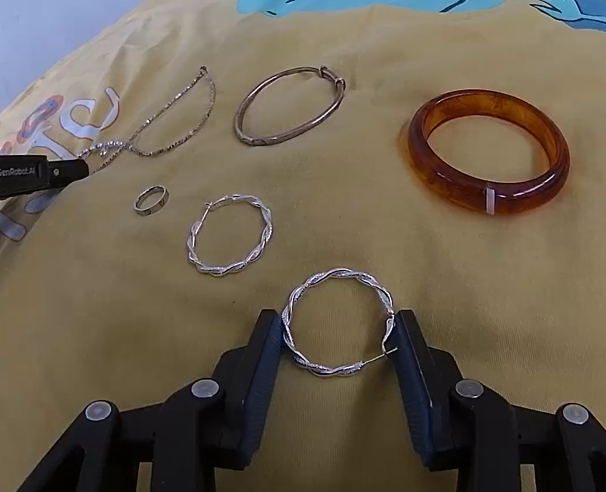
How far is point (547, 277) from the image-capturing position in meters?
0.101

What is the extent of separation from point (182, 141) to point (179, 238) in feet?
0.257

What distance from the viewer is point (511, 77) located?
162mm

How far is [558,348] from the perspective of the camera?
0.087 metres

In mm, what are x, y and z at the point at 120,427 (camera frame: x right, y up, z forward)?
(-44, -43, 70)

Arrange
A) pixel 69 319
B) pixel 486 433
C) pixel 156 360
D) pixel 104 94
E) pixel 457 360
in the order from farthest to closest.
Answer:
pixel 104 94
pixel 69 319
pixel 156 360
pixel 457 360
pixel 486 433

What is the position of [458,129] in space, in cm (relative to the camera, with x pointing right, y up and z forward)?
(7.2, 5.4, 15.3)

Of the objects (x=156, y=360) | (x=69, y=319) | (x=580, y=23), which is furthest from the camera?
(x=580, y=23)

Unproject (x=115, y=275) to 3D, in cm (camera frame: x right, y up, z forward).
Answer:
(-8.8, -1.5, 15.4)

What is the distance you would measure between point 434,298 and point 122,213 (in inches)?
6.37

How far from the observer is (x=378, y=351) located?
10.7cm

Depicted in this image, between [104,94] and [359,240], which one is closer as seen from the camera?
[359,240]

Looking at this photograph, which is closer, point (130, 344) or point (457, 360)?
point (457, 360)

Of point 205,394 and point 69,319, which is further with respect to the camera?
point 69,319

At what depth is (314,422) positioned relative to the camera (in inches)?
3.87

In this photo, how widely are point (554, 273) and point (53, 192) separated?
0.293 metres

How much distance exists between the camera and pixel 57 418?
11.2 centimetres

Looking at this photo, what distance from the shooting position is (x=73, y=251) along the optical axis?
17.1cm

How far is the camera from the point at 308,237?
0.139m

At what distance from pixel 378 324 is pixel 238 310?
0.050 metres

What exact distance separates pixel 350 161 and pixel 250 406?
11.3cm

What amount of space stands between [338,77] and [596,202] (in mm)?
155

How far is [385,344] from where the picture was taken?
10.8 cm
